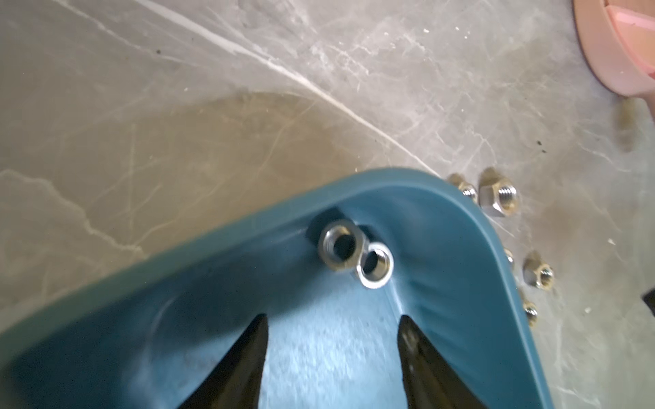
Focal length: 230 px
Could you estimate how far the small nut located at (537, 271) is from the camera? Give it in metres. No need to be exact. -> In this image, the depth of the small nut located at (537, 271) is roughly 0.17 m.
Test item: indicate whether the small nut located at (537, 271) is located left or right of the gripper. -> Measured against the claw, the small nut located at (537, 271) lies right.
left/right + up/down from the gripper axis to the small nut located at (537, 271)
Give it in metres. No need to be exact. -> To center the small nut located at (537, 271) on the tool axis, the gripper moves 0.16 m to the right and 0.04 m down.
